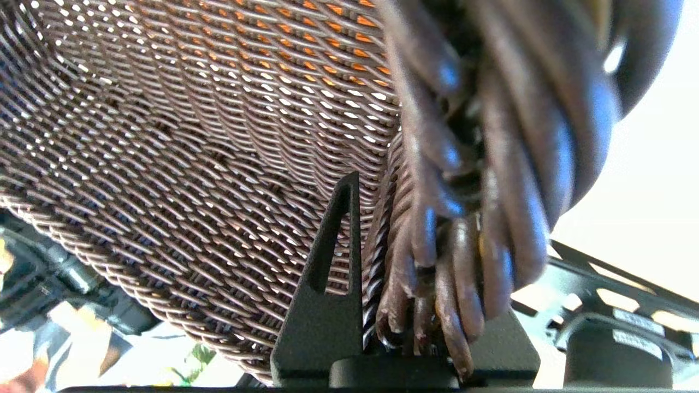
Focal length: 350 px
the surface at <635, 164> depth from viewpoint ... 30.5 cm
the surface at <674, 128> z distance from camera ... 27.7 cm
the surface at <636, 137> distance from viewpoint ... 29.3 cm
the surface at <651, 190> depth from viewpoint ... 31.2 cm
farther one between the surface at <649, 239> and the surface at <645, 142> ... The surface at <649, 239>
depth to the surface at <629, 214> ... 33.2 cm
